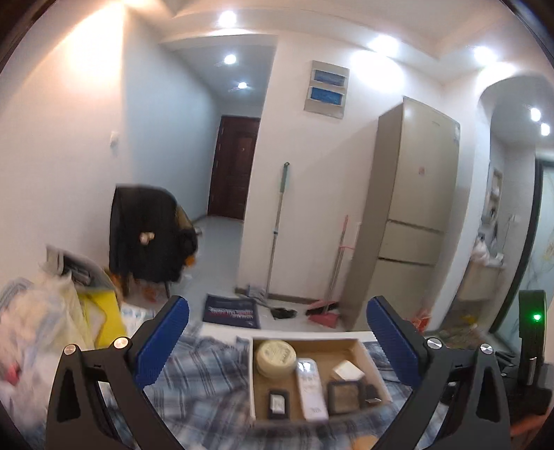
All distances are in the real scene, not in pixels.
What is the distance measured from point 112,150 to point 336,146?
1898 millimetres

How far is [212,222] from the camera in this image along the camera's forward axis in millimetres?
4004

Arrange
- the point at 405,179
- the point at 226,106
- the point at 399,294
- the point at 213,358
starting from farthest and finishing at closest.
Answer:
the point at 226,106
the point at 399,294
the point at 405,179
the point at 213,358

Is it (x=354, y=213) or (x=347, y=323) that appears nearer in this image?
(x=347, y=323)

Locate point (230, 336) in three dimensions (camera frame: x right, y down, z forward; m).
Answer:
(-0.102, 0.244, 0.423)

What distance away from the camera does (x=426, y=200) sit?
3.716ft

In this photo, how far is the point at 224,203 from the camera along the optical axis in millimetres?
4327

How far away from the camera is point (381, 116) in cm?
141.4

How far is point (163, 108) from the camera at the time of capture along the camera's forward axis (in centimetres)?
198.0

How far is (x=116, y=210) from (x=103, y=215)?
0.562 metres

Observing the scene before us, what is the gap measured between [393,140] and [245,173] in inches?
130.82

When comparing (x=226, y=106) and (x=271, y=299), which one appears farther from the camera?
(x=226, y=106)

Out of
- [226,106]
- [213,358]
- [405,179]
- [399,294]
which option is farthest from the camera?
[226,106]

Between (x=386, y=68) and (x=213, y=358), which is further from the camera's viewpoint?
(x=386, y=68)

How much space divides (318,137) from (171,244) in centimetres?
131.9

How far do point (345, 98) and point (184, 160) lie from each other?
2399 mm

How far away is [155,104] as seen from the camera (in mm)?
1805

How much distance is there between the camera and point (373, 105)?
57.77 inches

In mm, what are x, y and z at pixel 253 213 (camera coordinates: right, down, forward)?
(-187, -92, 1702)

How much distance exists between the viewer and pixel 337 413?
23.8 cm

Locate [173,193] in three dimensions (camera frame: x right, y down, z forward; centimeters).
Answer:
(-145.8, -45.8, 278.4)

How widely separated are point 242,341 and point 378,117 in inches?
70.67

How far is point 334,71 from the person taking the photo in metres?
1.416
